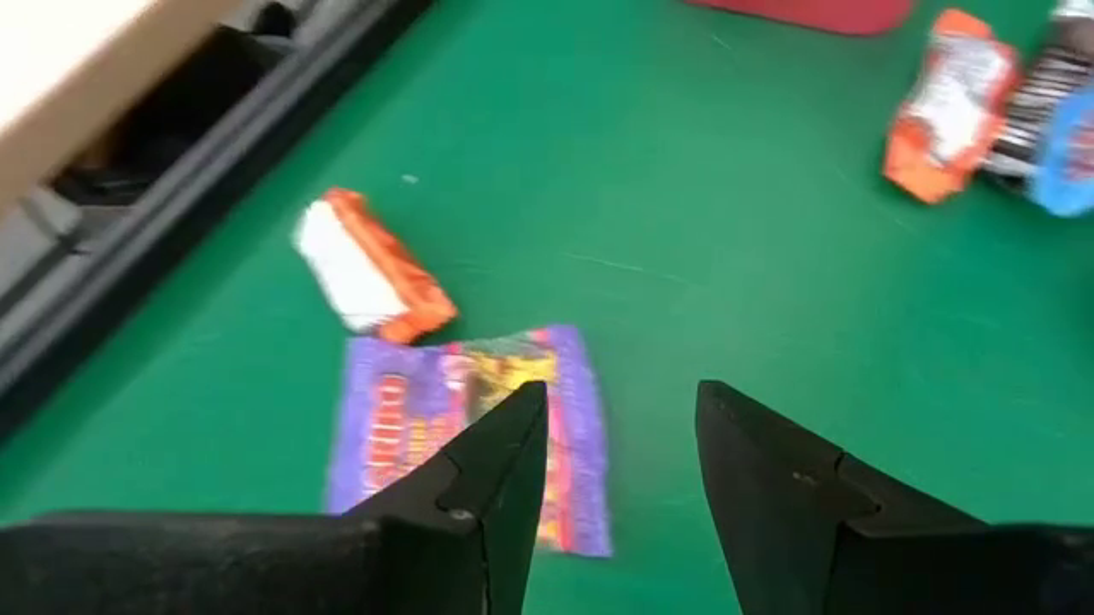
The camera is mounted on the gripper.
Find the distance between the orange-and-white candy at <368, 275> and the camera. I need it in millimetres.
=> 197 millimetres.
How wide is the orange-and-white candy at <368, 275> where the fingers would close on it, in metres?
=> 0.034 metres.
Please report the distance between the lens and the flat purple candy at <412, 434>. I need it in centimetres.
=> 18.6 centimetres.
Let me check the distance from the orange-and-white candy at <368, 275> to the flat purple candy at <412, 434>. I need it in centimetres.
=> 5.8 centimetres.
